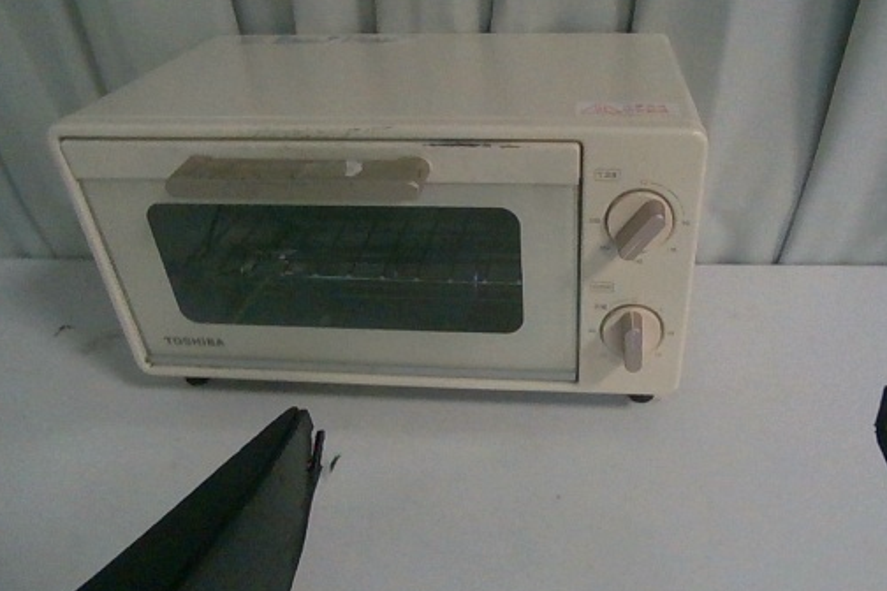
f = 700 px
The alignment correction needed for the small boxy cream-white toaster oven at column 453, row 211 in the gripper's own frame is 4 cm left and 10 cm down.
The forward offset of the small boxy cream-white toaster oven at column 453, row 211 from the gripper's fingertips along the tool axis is 27 cm.
